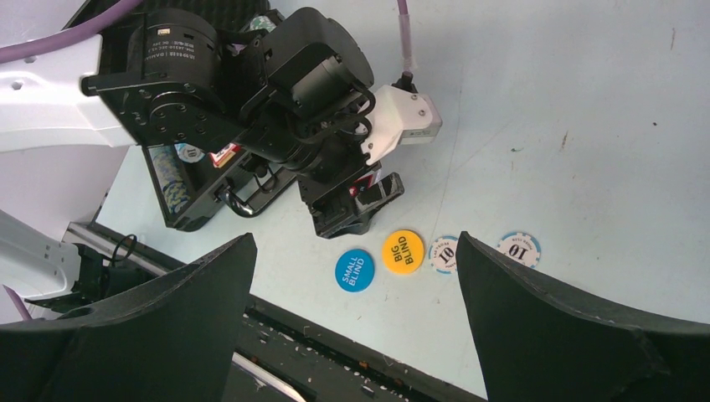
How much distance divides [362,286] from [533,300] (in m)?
0.345

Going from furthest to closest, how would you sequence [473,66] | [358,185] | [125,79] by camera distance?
[473,66], [358,185], [125,79]

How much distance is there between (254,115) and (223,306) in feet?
0.551

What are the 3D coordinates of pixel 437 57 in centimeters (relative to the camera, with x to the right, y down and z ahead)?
(10.5, -18.9, 47.3)

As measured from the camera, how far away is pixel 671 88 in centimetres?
34.3

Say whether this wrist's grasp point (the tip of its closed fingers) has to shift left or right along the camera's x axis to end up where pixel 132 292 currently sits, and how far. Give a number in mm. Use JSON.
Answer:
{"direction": "left", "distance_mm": 52}

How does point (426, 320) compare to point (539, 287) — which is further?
point (426, 320)

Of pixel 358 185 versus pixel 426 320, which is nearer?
pixel 358 185

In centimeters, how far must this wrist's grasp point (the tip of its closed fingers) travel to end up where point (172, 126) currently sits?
15.3

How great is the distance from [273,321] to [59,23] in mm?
705

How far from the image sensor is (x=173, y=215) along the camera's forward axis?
52.8 centimetres

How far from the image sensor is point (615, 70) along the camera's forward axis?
0.370m

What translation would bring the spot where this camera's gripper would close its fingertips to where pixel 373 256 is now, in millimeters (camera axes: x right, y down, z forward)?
(19, 49, 279)

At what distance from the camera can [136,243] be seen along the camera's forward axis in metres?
0.634

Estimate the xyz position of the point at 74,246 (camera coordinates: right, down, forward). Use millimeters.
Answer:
(-381, 61, 480)

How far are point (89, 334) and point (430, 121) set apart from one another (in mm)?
292

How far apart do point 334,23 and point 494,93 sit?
25.1 centimetres

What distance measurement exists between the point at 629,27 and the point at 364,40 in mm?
325

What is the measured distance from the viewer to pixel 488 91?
1.398 ft

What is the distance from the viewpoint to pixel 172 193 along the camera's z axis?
53.4cm

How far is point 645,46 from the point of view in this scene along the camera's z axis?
36.4 centimetres

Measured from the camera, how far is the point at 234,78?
0.825 ft

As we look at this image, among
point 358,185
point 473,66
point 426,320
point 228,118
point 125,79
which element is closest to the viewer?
point 125,79

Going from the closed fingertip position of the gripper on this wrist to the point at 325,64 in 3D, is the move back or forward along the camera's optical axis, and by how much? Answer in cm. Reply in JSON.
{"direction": "forward", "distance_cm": 8.4}

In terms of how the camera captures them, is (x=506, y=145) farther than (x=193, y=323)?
Yes

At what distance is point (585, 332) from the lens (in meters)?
0.065

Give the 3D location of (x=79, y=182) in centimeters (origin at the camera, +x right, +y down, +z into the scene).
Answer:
(-59.1, -3.9, 75.9)
